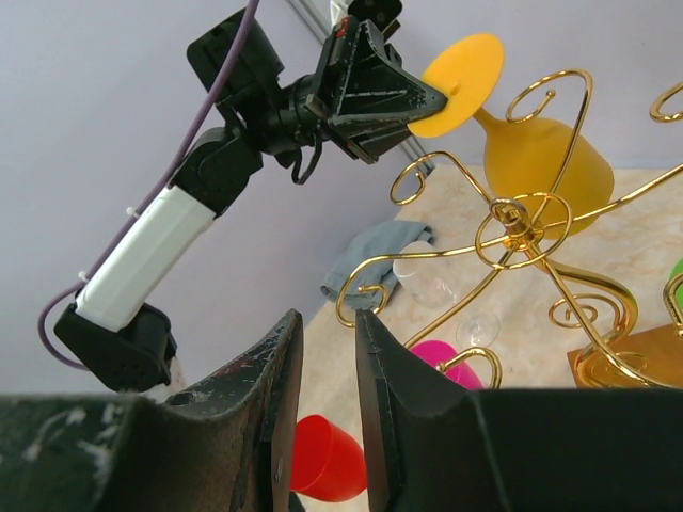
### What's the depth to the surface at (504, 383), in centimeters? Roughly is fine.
54

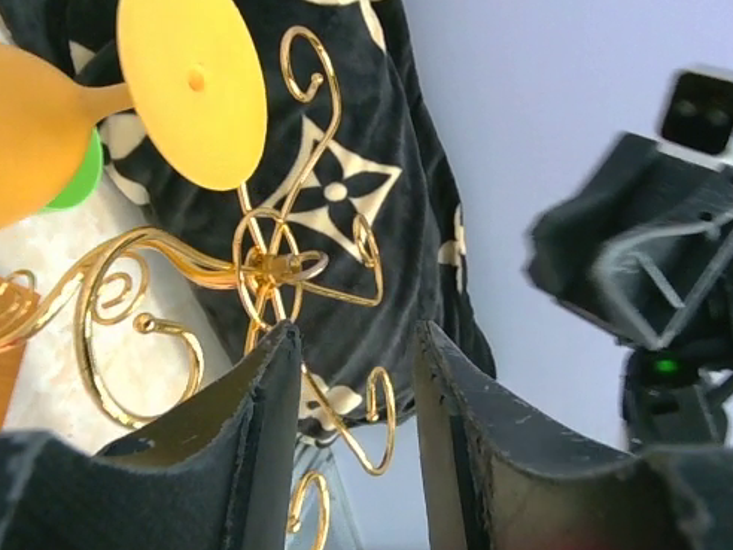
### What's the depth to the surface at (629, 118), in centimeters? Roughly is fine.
63

